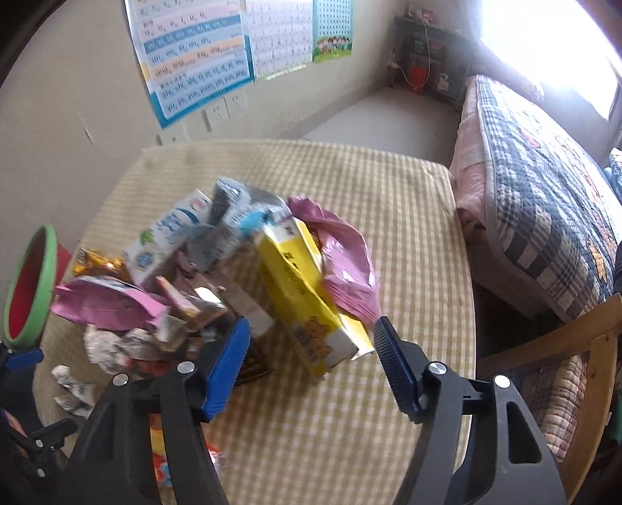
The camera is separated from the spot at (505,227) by 8.2 inches.
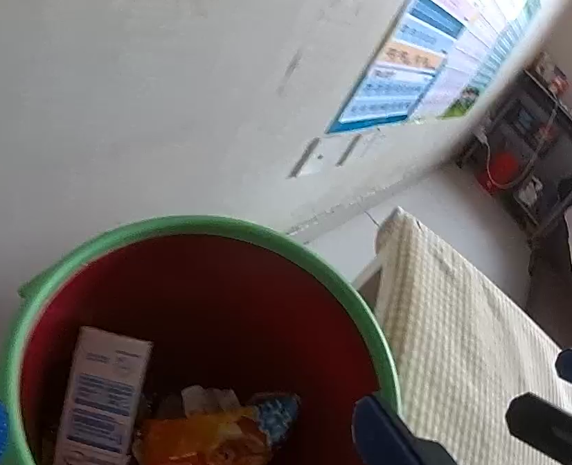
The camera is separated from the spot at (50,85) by 9.9 inches.
